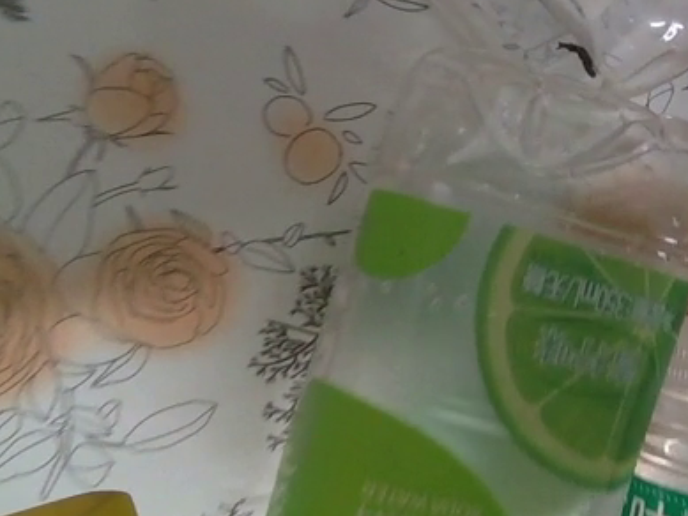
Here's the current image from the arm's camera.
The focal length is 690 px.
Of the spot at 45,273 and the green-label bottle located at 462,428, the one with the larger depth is the spot at 45,273.
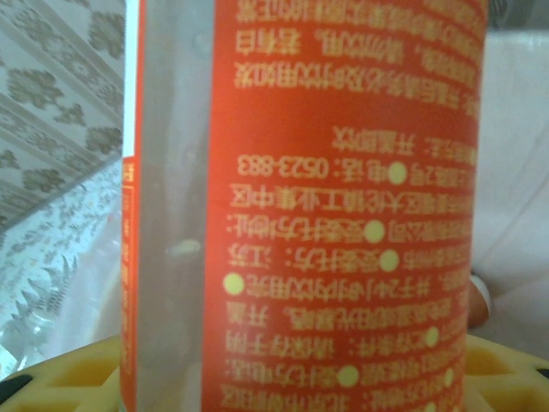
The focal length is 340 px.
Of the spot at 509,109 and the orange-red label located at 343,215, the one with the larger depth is the spot at 509,109.
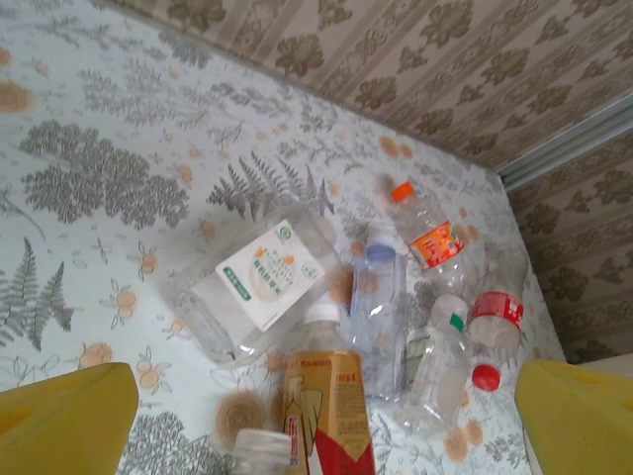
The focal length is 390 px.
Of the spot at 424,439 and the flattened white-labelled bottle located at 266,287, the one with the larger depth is the spot at 424,439.
